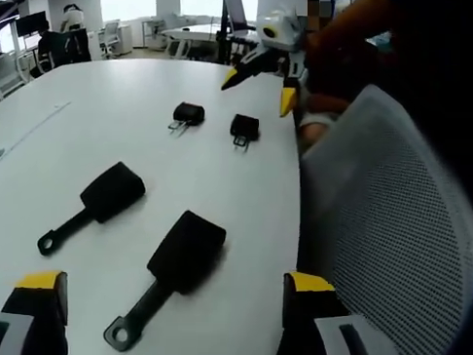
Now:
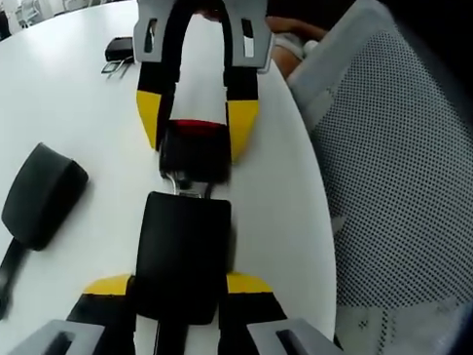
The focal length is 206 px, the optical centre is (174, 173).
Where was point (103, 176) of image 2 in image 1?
[154, 194]
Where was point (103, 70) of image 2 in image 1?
[169, 126]
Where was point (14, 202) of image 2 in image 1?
[94, 189]
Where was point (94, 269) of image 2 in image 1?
[131, 243]
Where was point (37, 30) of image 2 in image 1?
[120, 66]
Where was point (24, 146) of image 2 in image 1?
[104, 160]
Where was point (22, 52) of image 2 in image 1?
[107, 83]
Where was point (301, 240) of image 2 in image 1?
[266, 265]
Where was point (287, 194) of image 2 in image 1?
[266, 234]
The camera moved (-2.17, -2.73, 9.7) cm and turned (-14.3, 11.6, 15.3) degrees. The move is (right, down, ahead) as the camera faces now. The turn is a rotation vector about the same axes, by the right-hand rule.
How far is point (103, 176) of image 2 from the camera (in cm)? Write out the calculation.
Match in image 1: (154, 194)
Lens distortion: small
With the camera's turn undone = (154, 194) rotated by (14.3, -11.6, -15.3) degrees = (110, 153)
Disparity in y = 153 - 176 = -23 px
Pixels from centre = 153 - 173 = -20 px
Depth = (focal length * move down - pixels from centre * move ahead) / disparity = (206 * (-2.73) - (-20) * 9.7) / (-23) = (-562.38 - (-194)) / (-23) = -368.38 / (-23) = 16.0 cm
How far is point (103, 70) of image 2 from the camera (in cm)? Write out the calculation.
Match in image 1: (169, 126)
Lens distortion: too large to triangulate
Depth by eye ~ 23.2 cm
